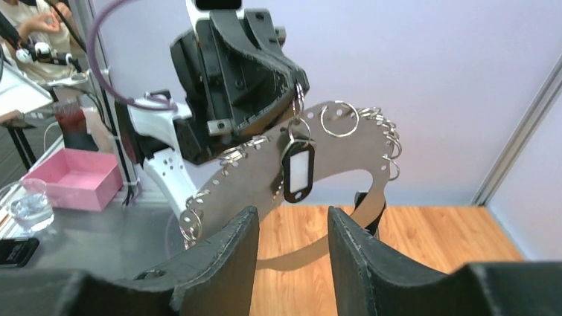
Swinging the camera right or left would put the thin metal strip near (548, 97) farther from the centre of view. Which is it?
Left.

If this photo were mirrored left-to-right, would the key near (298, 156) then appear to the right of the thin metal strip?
Yes.

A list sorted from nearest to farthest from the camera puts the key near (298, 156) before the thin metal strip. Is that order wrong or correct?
Correct.

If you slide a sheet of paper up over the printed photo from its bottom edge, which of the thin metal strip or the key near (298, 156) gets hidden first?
The key.

